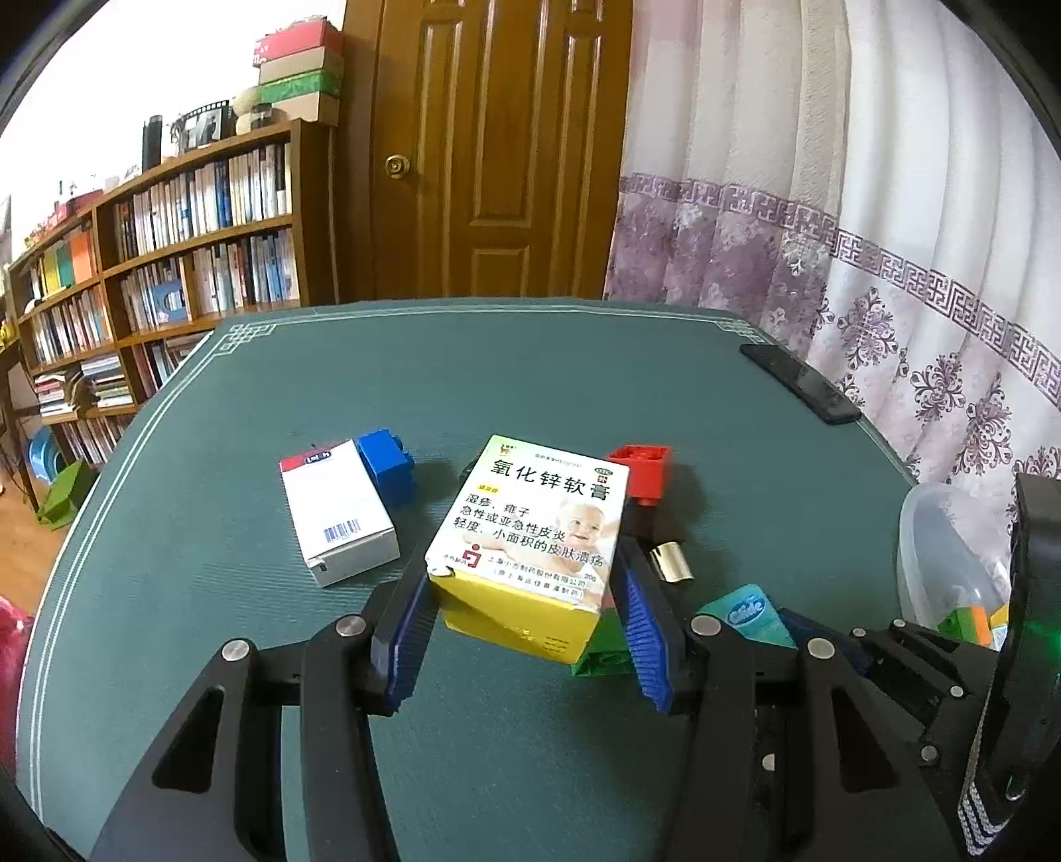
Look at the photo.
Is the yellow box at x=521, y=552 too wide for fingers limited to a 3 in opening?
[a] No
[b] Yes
[a]
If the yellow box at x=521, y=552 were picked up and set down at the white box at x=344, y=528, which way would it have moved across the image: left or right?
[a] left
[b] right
[a]
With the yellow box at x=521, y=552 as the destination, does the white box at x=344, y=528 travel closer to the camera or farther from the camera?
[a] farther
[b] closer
[b]
